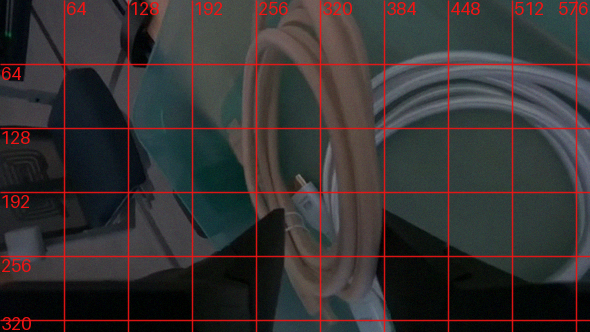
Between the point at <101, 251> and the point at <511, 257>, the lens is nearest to the point at <511, 257>.
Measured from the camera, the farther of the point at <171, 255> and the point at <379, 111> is the point at <171, 255>.
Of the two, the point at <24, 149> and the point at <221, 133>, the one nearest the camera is the point at <221, 133>.
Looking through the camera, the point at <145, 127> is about 0.198 metres away.
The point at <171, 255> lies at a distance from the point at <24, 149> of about 0.927 metres.
